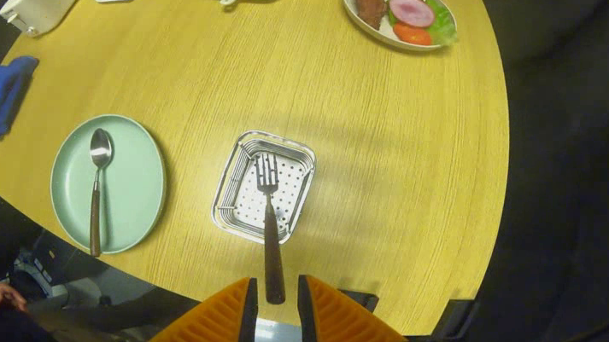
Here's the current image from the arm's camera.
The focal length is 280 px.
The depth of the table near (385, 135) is 34.6 cm.
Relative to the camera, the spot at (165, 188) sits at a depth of 31.1 cm.
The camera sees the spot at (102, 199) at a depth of 31.9 cm.
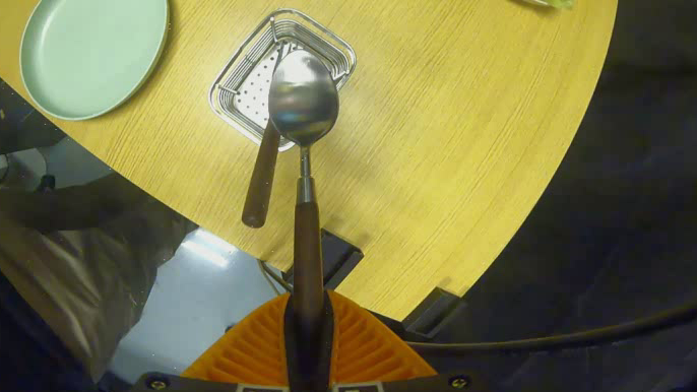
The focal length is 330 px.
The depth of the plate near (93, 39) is 25.3 cm.
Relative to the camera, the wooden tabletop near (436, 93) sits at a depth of 33.2 cm.
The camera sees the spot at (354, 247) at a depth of 35.3 cm.
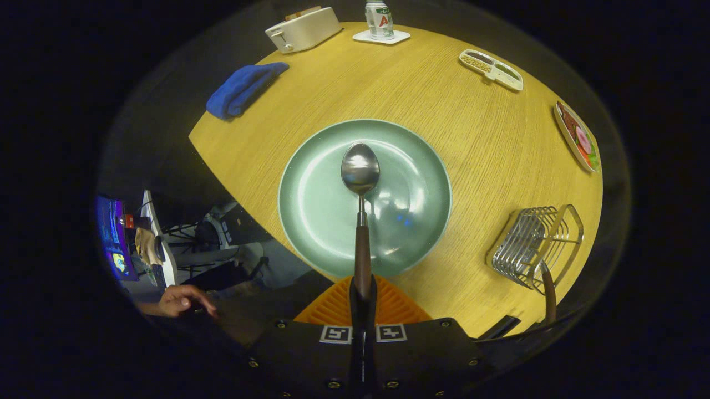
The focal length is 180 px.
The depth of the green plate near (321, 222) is 23.3 cm.
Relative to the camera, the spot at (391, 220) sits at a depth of 21.8 cm.
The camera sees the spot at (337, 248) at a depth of 22.6 cm.
